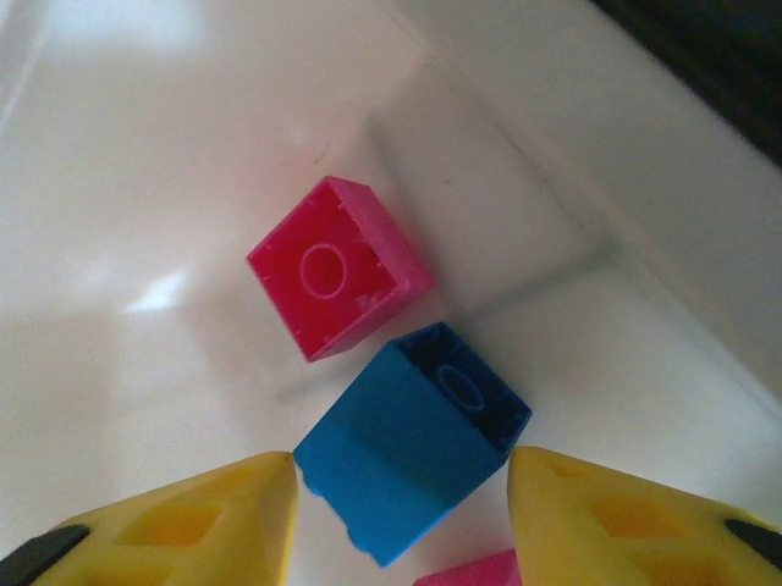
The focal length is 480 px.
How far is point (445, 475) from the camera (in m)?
0.09
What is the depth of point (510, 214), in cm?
11.6
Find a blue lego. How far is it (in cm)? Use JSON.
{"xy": [428, 421], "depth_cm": 9.3}
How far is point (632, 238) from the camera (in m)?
0.10
